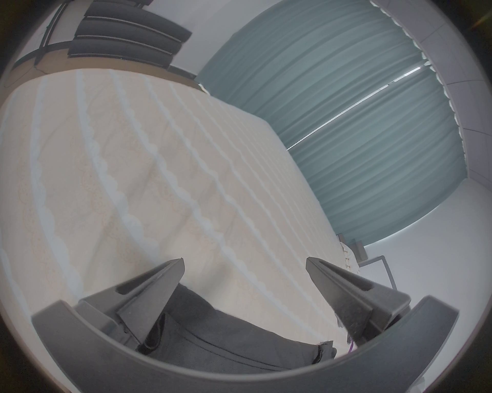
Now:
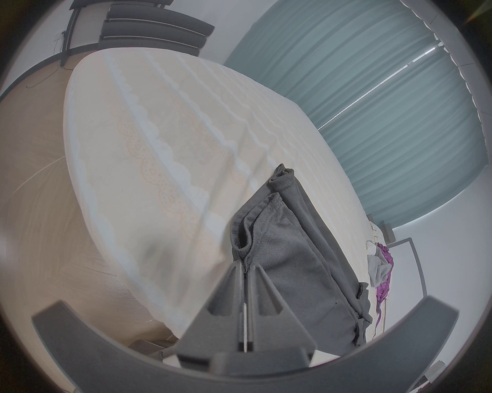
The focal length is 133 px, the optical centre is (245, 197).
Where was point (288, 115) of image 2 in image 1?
[246, 141]
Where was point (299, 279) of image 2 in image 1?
out of view
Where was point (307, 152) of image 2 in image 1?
[261, 198]
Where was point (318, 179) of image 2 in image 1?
[271, 242]
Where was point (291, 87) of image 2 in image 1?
[265, 102]
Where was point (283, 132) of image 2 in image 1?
[222, 179]
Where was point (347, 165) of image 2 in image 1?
[319, 184]
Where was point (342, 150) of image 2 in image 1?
[315, 170]
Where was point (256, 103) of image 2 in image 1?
[185, 135]
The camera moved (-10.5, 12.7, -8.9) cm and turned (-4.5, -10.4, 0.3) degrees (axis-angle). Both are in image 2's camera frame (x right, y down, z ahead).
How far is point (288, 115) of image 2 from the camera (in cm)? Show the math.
In image 1: (246, 141)
Lens distortion: too large to triangulate
Depth by eye ≈ 50.6 cm
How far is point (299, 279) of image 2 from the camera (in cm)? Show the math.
In image 1: out of view, so can't triangulate
Depth by eye ≈ 15.3 cm
